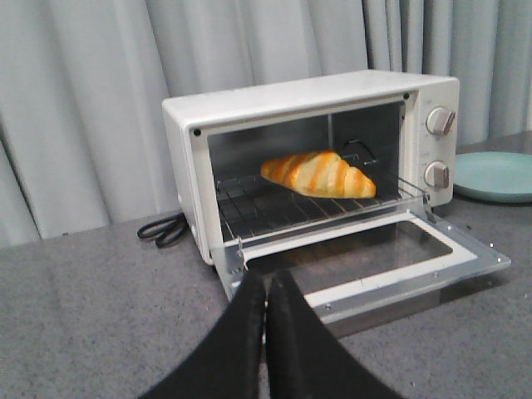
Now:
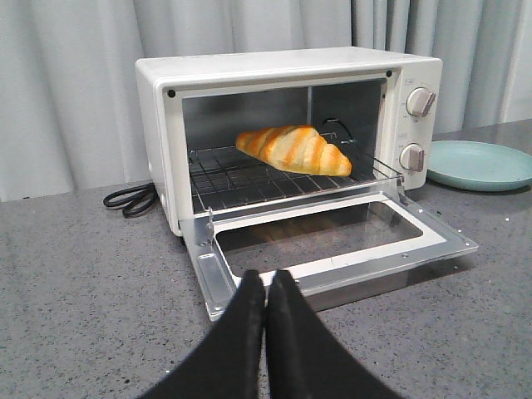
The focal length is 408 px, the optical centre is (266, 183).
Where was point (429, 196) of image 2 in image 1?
[458, 211]
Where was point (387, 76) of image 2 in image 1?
[405, 98]
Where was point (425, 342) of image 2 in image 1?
[462, 361]
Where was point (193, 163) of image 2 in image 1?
[220, 193]
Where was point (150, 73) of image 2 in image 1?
[176, 114]
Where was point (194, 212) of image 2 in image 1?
[224, 240]
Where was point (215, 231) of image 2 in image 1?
[245, 258]
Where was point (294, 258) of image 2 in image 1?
[324, 281]
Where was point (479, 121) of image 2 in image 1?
[505, 130]
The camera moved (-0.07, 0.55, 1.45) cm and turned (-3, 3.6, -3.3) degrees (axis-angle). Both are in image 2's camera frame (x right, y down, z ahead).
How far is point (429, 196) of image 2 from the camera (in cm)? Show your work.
Match in image 1: (458, 211)
Lens distortion: small
Without the rotation = (458, 211) rotated by (3, -3.6, 3.3) degrees = (426, 199)
Disparity in x = 426 − 429 = -3 px, too small to triangulate
Depth by eye ≈ 61.3 cm
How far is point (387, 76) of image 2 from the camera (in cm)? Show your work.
Match in image 1: (405, 98)
Lens distortion: small
Without the rotation = (405, 98) rotated by (3, -3.6, 3.3) degrees = (384, 85)
Disparity in y = 85 − 76 = 9 px, too small to triangulate
Depth by eye ≈ 49.5 cm
